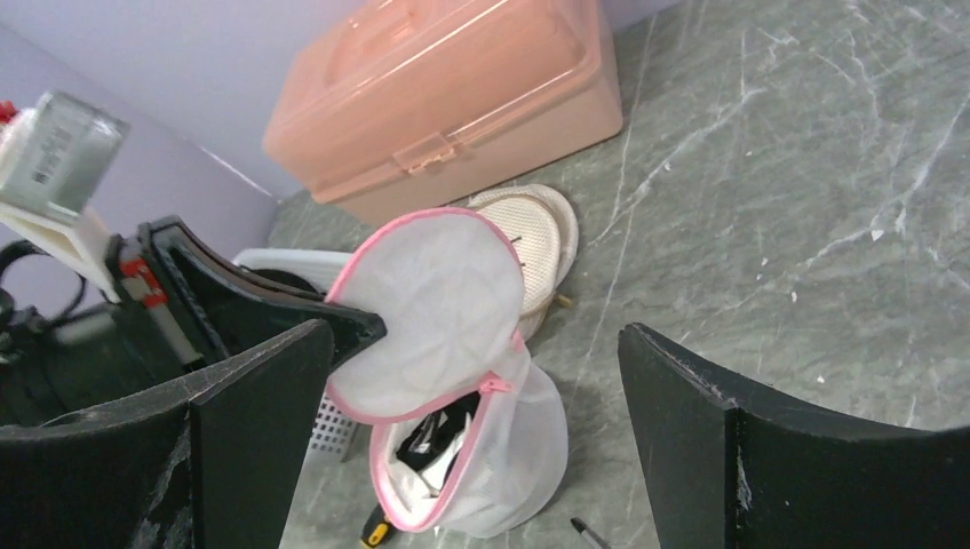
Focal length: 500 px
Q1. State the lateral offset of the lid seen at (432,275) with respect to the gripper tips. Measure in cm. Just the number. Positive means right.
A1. -3.1

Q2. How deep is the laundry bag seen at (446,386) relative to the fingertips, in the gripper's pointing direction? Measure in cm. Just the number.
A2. 6.9

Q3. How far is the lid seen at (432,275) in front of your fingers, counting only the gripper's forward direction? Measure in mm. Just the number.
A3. 107

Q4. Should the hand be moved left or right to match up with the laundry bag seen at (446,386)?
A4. left

